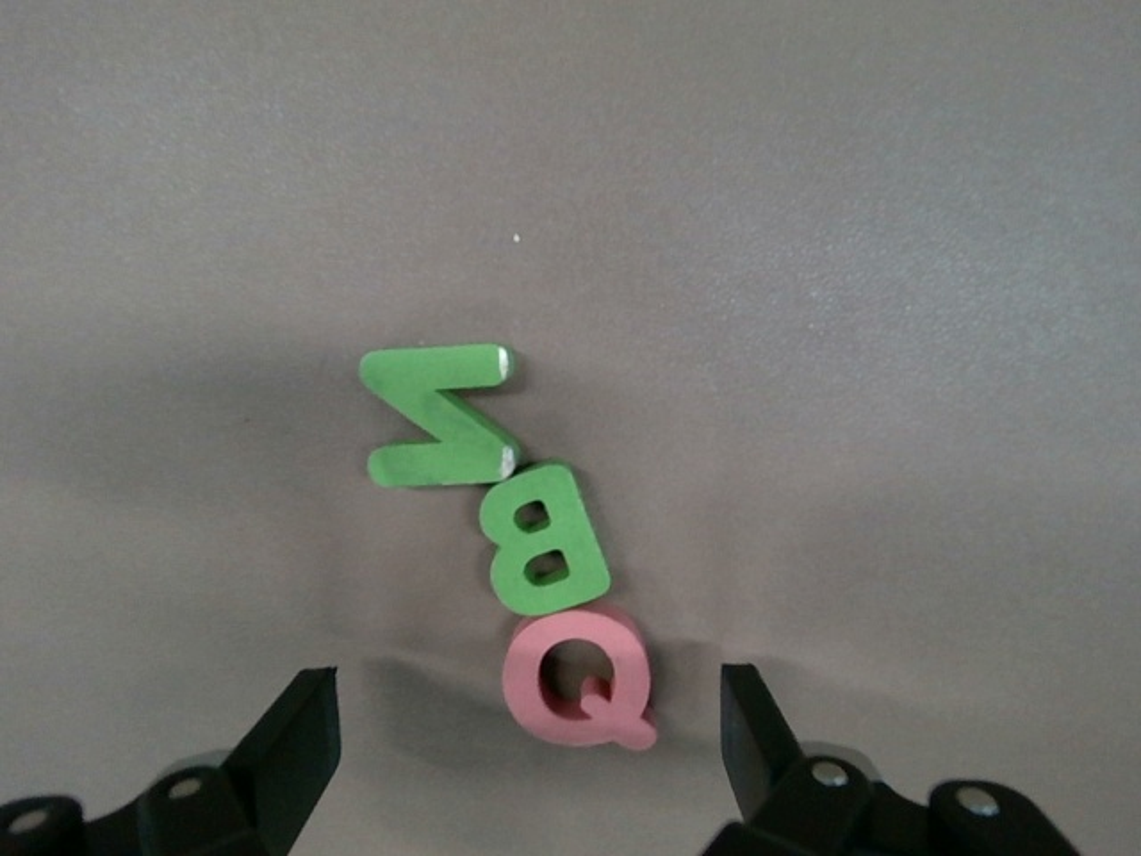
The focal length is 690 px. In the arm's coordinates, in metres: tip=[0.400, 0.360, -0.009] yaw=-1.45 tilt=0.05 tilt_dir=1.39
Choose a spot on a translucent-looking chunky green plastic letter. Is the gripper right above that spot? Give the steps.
Translucent-looking chunky green plastic letter: at (473, 450)
Where the gripper would land: (528, 682)
Gap right in the picture ~ -0.010 m
Gap up in the picture ~ 0.057 m
Picture right, in the arm's axes = (cos(yaw), sin(yaw)) = (cos(-1.45), sin(-1.45)) = (0.121, -0.993)
Picture up, in the arm's axes = (-sin(yaw), cos(yaw)) = (0.993, 0.121)
Move = gap right * picture right + gap up * picture up = -0.010 * (0.121, -0.993) + 0.057 * (0.993, 0.121) = (0.055, 0.017) m
Target = tip + move = (0.400, 0.360) + (0.055, 0.017) = (0.455, 0.377) m
Length of the move = sqrt(0.055**2 + 0.017**2) = 0.058 m
Lined up (within 0.02 m)? 0.058 >= 0.02, so no
